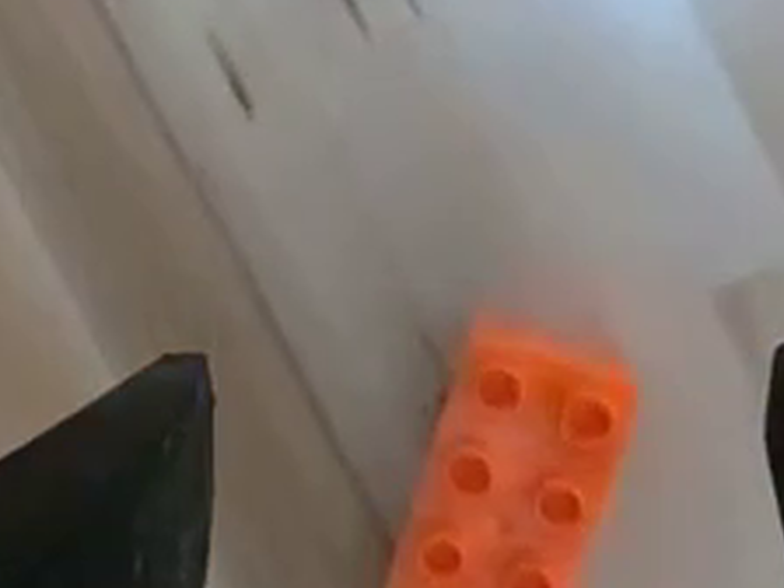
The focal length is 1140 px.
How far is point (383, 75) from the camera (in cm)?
21.5
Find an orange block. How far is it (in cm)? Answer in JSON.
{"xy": [505, 509], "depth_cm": 19.9}
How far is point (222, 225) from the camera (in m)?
0.22
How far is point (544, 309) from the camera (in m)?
0.22
